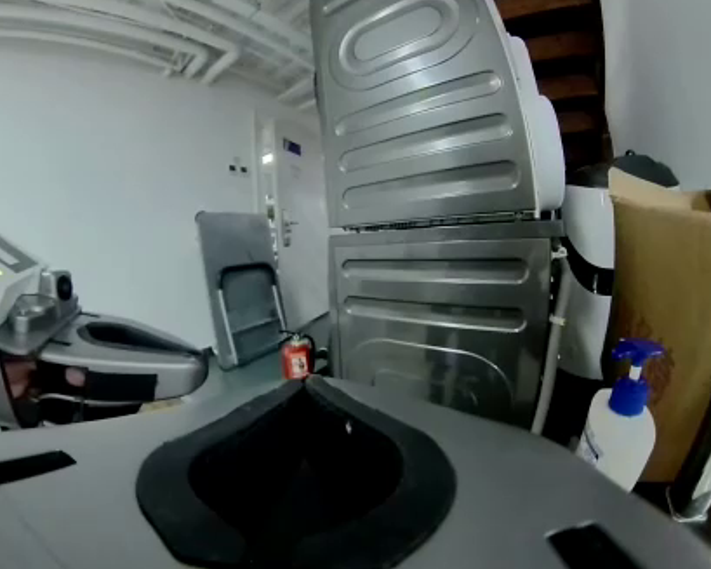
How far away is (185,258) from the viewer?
1542 mm

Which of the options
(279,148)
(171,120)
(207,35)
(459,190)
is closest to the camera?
(459,190)

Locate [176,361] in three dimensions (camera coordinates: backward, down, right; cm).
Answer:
(-13.1, 4.9, -10.4)

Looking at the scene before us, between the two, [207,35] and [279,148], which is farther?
[279,148]

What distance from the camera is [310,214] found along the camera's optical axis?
2488 millimetres

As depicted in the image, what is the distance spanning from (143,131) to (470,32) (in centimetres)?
187.8

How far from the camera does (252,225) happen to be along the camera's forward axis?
72.46 inches

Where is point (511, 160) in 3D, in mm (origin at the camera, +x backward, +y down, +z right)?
(-428, -214, 295)

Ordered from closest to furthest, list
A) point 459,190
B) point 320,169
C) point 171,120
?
point 459,190, point 171,120, point 320,169

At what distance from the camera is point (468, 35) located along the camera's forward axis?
15.37 inches

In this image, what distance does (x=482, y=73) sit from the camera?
1.331 ft

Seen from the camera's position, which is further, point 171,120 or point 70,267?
point 171,120

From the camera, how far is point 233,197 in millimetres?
1848

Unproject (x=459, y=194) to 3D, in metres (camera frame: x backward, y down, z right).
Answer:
(-0.490, -0.171, 0.208)

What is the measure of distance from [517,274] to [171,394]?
0.536 m

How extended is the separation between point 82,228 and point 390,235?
1.653 meters

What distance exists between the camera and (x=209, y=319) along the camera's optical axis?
5.632 feet

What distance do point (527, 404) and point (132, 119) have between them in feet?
7.480

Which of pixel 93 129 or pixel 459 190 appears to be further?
pixel 93 129

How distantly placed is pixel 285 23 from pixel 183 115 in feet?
3.259

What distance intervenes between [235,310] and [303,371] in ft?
2.976

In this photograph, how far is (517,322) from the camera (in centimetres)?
48.0

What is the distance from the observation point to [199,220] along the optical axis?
4.796ft
